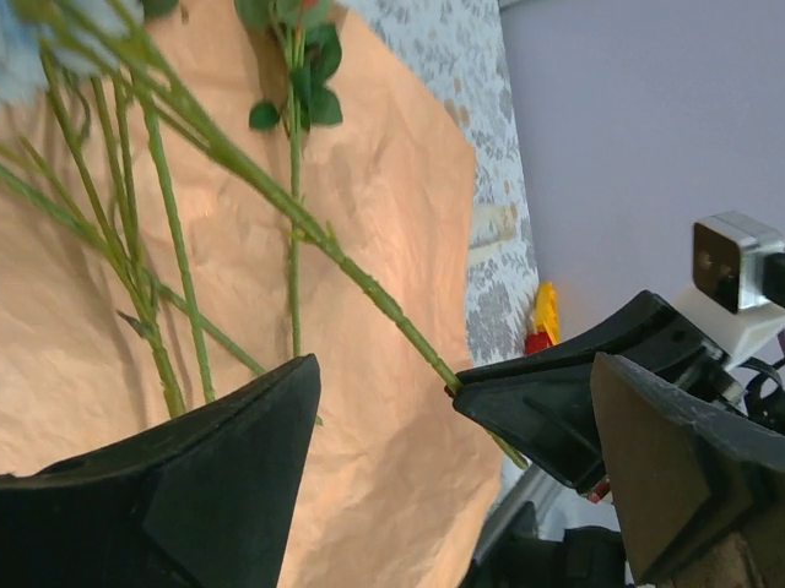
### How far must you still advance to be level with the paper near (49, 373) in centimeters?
3.5 cm.

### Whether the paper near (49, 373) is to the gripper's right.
No.

